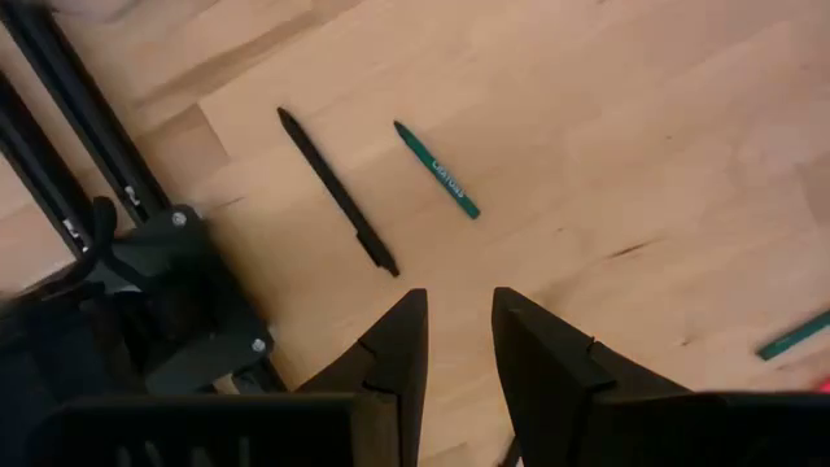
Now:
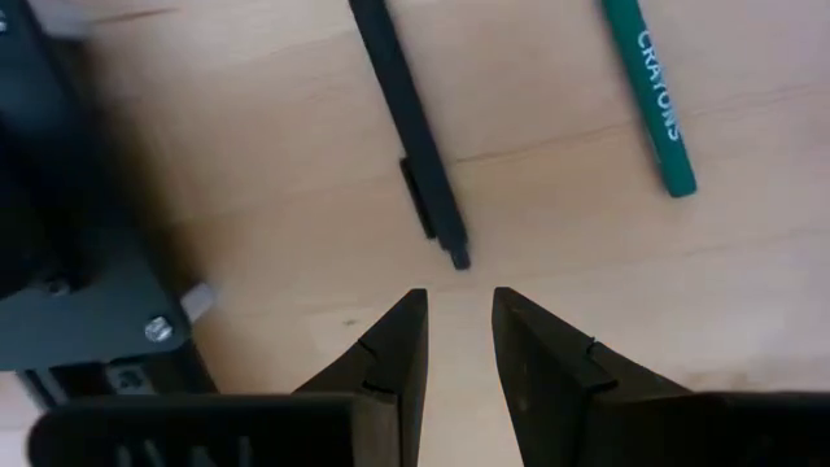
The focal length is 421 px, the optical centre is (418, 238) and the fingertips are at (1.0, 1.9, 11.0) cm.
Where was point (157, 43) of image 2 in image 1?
[238, 212]
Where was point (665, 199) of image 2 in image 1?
[470, 221]
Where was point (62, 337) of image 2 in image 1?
[211, 363]
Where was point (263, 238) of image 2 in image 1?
[299, 290]
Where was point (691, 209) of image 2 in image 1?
[483, 223]
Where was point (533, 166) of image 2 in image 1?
[412, 222]
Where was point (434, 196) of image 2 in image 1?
[375, 246]
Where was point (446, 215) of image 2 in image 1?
[383, 253]
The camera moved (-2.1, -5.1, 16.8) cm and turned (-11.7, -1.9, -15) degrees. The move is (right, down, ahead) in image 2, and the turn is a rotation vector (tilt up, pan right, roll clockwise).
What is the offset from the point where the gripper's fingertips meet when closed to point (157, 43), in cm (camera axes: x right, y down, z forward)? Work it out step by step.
Match in image 1: (238, 212)
Lens distortion: small
Corrected for the turn = (238, 212) rotated by (11.7, 1.9, 15) degrees = (271, 79)
Disparity in x = 271 - 157 = 114 px
Pixels from centre = 271 - 418 = -147 px
Depth = (focal length × move right - pixels from centre × move ahead) / disparity = (421 × (-2.1) - (-147) × 16.8) / 114 = (-884.1 - (-2469.6)) / 114 = 1585.5 / 114 = 13.9 cm
Right of the camera = (x - centre x) × depth / focal length = (157 - 418) × 13.9 / 421 = -8.6 cm
Down from the camera = (y - centre y) × depth / focal length = (43 - 238) × 13.9 / 421 = -6.4 cm
From the fingertips = (right, down, depth) - fingertips = (-8.6, -6.4, 13.9) - (1.0, 1.9, 11.0) = (-9.6, -8.3, 2.9) cm
Between the fingers? no
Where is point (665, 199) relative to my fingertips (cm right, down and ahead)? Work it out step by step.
Match in image 1: (470, 221)
Lens distortion: small
Corrected for the turn = (470, 221) rotated by (11.7, 1.9, 15) degrees = (500, 150)
Disparity in x = 500 - 665 = -165 px
Pixels from centre = 500 - 418 = 82 px
Depth = (focal length × move right - pixels from centre × move ahead) / disparity = (421 × (-2.1) - 82 × 16.8) / (-165) = (-884.1 - 1377.6) / (-165) = -2261.7 / (-165) = 13.7 cm
Right of the camera = (x - centre x) × depth / focal length = (665 - 418) × 13.7 / 421 = 8.0 cm
Down from the camera = (y - centre y) × depth / focal length = (199 - 238) × 13.7 / 421 = -1.3 cm
From the fingertips = (right, down, depth) - fingertips = (8.0, -1.3, 13.7) - (1.0, 1.9, 11.0) = (7.0, -3.2, 2.7) cm
Between the fingers? no
